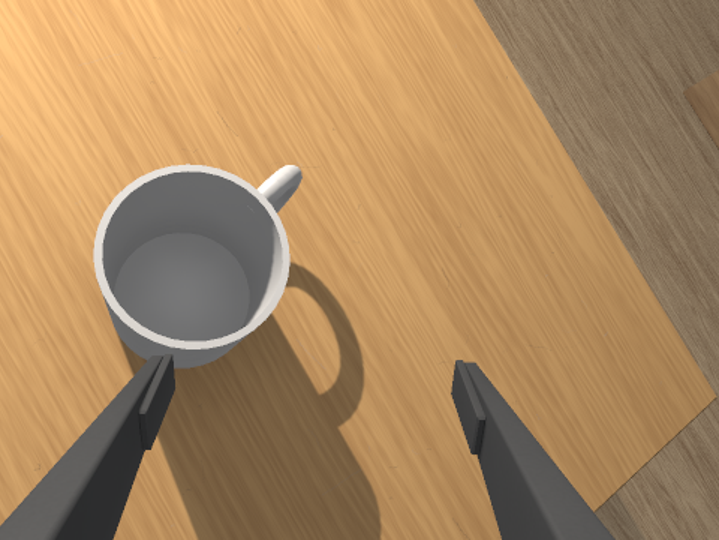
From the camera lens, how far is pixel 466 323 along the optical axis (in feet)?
1.204

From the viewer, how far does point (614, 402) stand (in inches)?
15.35

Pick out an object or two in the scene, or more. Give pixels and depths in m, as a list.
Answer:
- mug (193,260): 0.316 m

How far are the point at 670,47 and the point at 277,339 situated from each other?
1.580m

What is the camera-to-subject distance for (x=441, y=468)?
1.113ft

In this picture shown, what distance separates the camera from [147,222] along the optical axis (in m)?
0.280

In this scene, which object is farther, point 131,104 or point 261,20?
point 261,20

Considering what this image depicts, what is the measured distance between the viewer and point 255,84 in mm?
357

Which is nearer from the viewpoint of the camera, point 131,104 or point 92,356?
point 92,356

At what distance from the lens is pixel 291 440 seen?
315 millimetres

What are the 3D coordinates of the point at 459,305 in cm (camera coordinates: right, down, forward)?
(6.2, 2.2, 36.8)

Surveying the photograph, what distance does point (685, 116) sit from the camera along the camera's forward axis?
58.34 inches

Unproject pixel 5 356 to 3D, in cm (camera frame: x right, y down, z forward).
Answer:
(-17.1, 4.2, 27.8)

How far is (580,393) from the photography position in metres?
0.383

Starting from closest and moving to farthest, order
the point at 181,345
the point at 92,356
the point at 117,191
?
the point at 181,345 < the point at 92,356 < the point at 117,191

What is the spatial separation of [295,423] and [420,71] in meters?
0.245

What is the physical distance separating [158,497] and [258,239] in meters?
0.137

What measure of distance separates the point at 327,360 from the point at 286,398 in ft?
0.101
